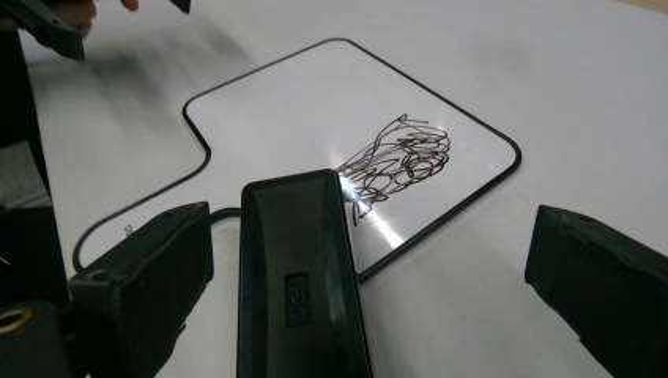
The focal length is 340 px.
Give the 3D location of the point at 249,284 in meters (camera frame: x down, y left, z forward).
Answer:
(0.040, 0.035, 0.143)

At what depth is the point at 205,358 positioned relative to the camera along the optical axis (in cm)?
15.6

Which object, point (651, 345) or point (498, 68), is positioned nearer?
point (651, 345)

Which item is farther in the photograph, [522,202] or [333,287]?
[522,202]

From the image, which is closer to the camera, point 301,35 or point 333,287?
point 333,287

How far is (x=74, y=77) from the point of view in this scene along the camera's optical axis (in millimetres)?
329

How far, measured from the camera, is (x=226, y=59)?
1.055 ft

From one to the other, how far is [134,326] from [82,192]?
8.57 inches

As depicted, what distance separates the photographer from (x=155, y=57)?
1.110ft

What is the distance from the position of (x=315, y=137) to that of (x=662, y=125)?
225 millimetres

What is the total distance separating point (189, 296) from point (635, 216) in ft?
0.716

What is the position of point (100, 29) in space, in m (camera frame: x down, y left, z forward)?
(-0.186, 0.271, 0.395)

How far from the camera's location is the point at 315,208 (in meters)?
0.160

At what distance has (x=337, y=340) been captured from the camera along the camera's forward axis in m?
0.125

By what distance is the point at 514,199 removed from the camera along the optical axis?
7.64 inches

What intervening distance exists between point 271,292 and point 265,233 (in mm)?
28

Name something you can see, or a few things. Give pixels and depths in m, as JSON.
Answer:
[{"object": "black scribble", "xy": [402, 158], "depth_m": 0.217}, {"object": "black eraser block", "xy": [301, 276], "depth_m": 0.142}, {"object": "small paddle-shaped whiteboard", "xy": [315, 118], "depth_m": 0.250}]

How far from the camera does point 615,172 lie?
0.199 meters
